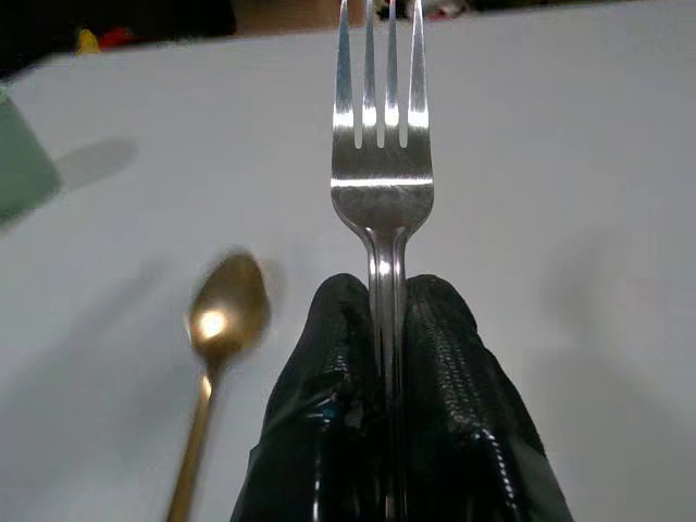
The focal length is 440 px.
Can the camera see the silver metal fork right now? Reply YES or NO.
YES
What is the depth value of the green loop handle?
no green loop handle visible
